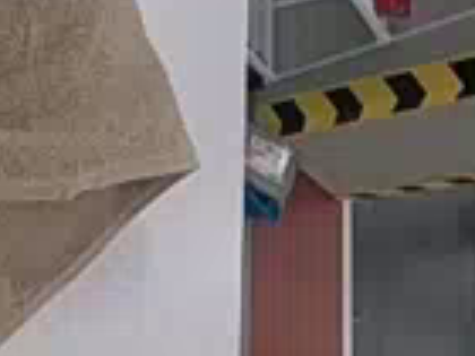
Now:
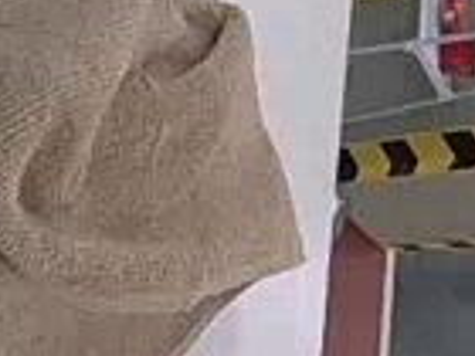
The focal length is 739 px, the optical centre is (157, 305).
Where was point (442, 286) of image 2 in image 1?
[400, 235]
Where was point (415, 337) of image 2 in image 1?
[377, 285]
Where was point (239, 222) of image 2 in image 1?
[123, 84]
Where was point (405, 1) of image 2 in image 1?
out of view
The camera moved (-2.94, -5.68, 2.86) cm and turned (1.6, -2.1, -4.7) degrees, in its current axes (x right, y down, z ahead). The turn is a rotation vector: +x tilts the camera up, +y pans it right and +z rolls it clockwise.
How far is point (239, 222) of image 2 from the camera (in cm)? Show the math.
Same point in image 1: (123, 84)
Lens distortion: small
With the camera's turn undone = (123, 84) rotated by (-1.6, 2.1, 4.7) degrees = (167, 105)
Parallax in y = 105 − 222 = -117 px
Pixels from centre = 105 − 305 = -200 px
Depth = (focal length × move down − pixels from centre × move ahead) / parallax = (739 × (-5.68) − (-200) × 2.86) / (-117) = (-4197.52 − (-572)) / (-117) = -3625.52 / (-117) = 31.0 cm
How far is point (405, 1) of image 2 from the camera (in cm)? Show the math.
Same point in image 1: out of view, so can't triangulate
Estimated depth ≈ 235.3 cm
